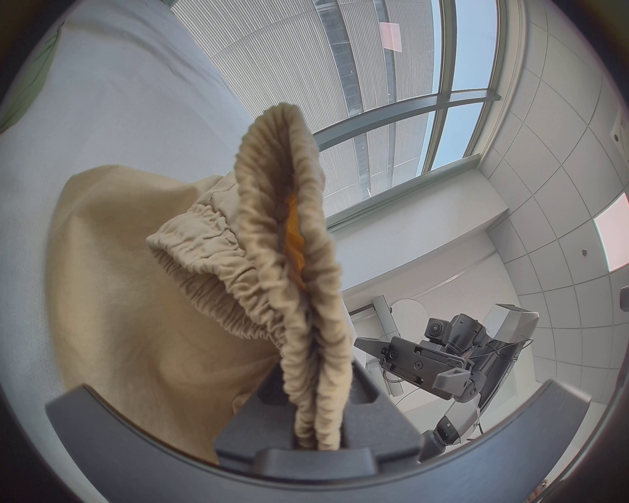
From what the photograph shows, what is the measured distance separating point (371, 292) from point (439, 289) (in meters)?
1.092

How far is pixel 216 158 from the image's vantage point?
0.911 ft

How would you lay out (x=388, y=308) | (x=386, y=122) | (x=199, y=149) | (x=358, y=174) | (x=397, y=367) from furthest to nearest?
(x=388, y=308)
(x=358, y=174)
(x=386, y=122)
(x=199, y=149)
(x=397, y=367)

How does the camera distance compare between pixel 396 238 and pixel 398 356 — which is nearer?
pixel 398 356

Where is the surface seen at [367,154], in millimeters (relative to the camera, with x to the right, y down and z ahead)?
(506, -930, 1443)

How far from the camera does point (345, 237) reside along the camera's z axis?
2.047 metres

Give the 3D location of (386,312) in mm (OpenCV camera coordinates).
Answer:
(978, 819, 2126)

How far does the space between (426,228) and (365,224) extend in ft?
2.468

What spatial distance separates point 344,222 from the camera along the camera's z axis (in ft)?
6.556

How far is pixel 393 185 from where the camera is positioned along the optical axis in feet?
6.624

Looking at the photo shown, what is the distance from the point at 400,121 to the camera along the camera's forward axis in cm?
118.6

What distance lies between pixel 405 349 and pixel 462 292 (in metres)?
2.915

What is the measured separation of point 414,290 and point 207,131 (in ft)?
9.153

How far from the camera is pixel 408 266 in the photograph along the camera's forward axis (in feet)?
6.535

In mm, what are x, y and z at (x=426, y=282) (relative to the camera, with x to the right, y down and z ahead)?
(1697, 462, 2258)

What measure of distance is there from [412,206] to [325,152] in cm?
129.1

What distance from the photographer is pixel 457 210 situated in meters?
1.716

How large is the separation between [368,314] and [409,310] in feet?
2.102

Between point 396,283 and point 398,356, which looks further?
point 396,283

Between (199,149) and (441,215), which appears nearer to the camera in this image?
(199,149)

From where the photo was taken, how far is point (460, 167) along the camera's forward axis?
171.4cm

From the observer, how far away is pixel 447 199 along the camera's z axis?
5.800 feet

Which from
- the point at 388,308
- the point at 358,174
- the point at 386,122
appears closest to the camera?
the point at 386,122
